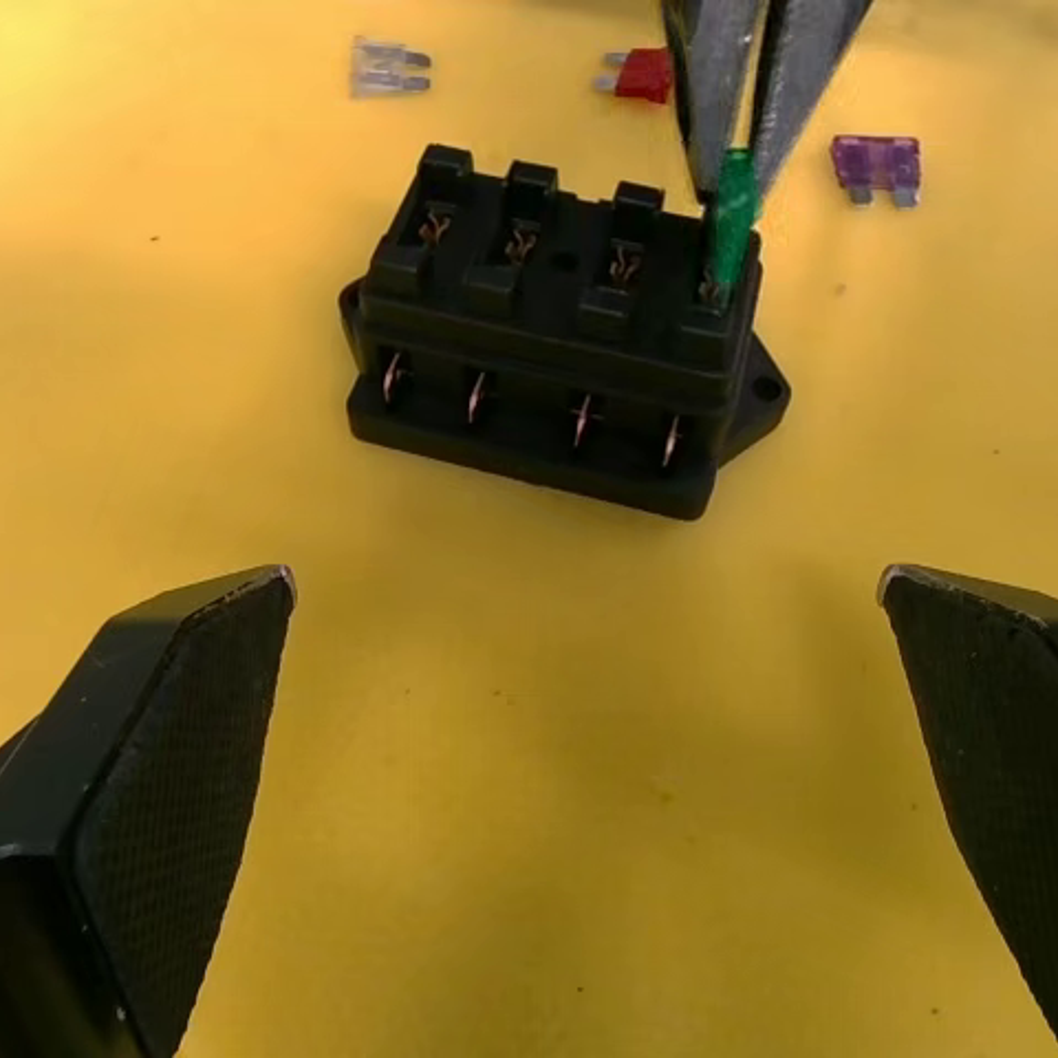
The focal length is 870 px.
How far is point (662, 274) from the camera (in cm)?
14.3
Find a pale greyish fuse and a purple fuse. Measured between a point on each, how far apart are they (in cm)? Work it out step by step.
Pale greyish fuse: at (391, 67), depth: about 21.3 cm
Purple fuse: at (873, 159), depth: about 19.4 cm
Difference in the image plane: about 11.5 cm
Depth difference = 21.3 - 19.4 = 1.9 cm
Straight-line distance = sqrt(difference in the image plane^2 + depth difference^2) = sqrt(11.5^2 + 1.9^2) = 11.7 cm
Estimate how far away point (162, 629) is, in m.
0.073
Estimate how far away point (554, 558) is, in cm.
15.2
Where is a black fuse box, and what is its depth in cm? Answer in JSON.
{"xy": [563, 364], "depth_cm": 13.9}
